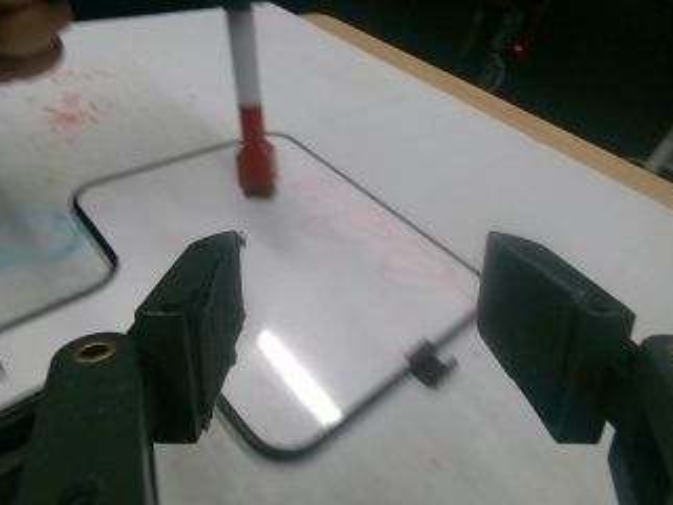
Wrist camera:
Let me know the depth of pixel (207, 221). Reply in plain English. From the viewpoint of this photo, pixel (207, 221) is 26 centimeters away.
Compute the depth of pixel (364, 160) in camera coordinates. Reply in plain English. From where the picture was taken, pixel (364, 160) is about 34 centimeters away.
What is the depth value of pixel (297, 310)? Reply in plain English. Pixel (297, 310) appears at a camera distance of 23 centimeters.
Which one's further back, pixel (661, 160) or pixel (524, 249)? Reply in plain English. Between pixel (524, 249) and pixel (661, 160), the one that lies farther from the camera is pixel (661, 160).
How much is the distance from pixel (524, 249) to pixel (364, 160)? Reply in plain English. The vector from pixel (524, 249) to pixel (364, 160) has a length of 26 centimeters.
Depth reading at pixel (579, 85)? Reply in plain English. Pixel (579, 85) is at a depth of 157 centimeters.
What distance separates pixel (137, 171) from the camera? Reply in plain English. Pixel (137, 171) has a depth from the camera of 29 centimeters.
